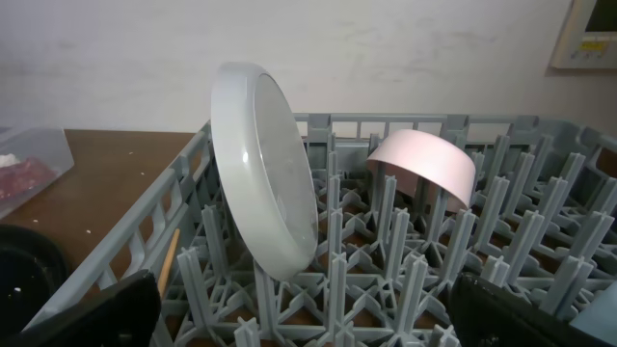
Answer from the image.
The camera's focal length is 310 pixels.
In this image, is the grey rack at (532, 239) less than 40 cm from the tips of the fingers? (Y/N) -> Y.
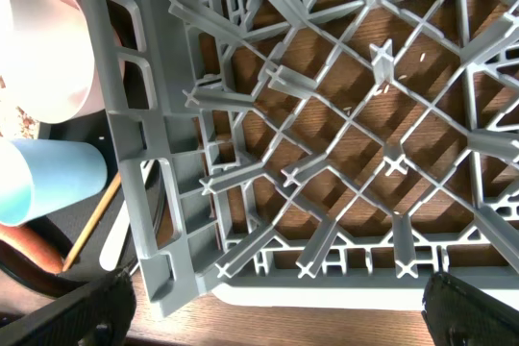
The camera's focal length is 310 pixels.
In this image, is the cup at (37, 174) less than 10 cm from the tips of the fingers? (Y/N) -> N.
